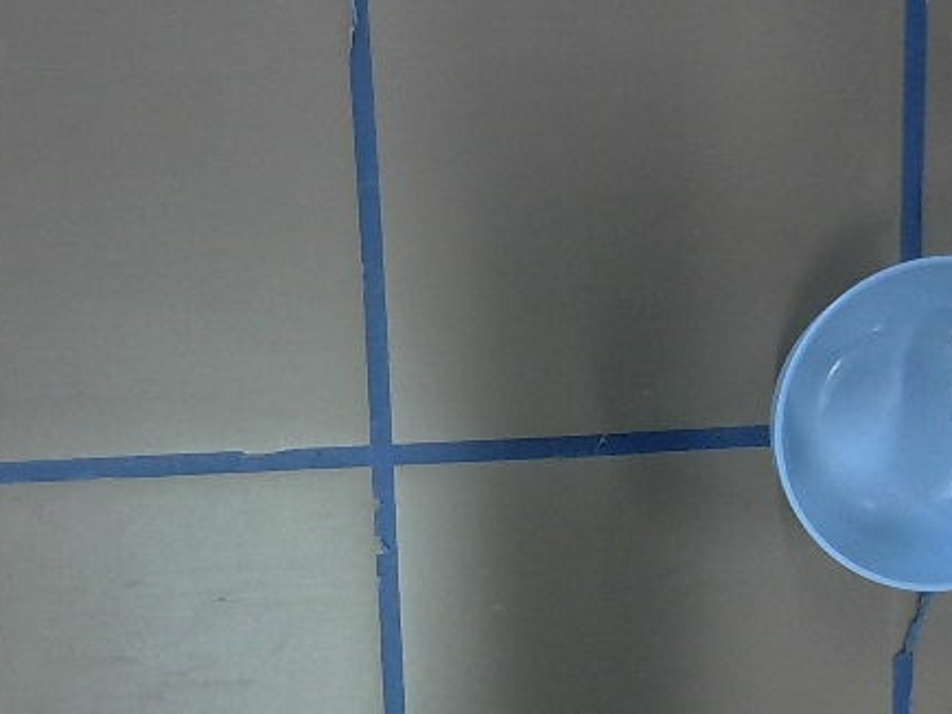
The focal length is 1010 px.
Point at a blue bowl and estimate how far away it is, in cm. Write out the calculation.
Pixel: (929, 507)
Edge pixels: (903, 264), (928, 589)
Size in the image = √((928 − 903)² + (589 − 264)²) = 326 px
Actual size ≈ 13.3 cm
Distance = focal length × actual size ÷ size in the image = 1010 × 13.3 ÷ 326 = 41.2 cm
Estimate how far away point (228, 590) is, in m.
0.481
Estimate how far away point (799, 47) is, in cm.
44.3
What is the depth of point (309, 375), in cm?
46.6
